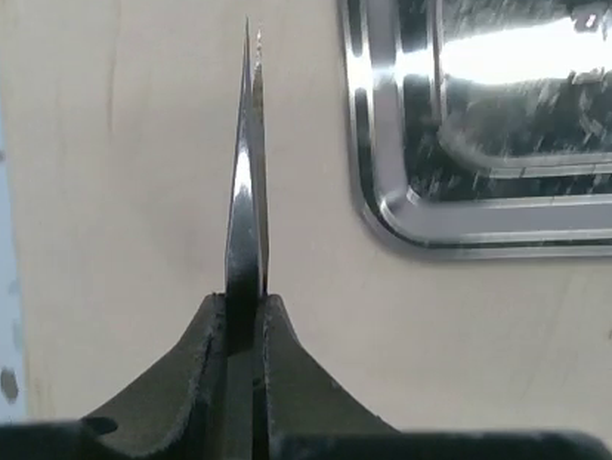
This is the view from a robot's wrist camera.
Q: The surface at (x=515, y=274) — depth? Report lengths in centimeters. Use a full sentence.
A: The surface at (x=515, y=274) sits 24.6 centimeters from the camera.
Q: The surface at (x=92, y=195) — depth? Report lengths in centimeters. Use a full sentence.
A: The surface at (x=92, y=195) sits 28.4 centimeters from the camera.
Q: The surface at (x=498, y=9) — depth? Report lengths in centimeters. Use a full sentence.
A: The surface at (x=498, y=9) sits 22.4 centimeters from the camera.
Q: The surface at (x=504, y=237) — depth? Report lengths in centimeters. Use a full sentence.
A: The surface at (x=504, y=237) sits 24.2 centimeters from the camera.
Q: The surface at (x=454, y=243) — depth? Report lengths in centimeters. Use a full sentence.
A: The surface at (x=454, y=243) sits 24.7 centimeters from the camera.
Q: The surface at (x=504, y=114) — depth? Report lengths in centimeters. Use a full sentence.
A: The surface at (x=504, y=114) sits 23.2 centimeters from the camera.
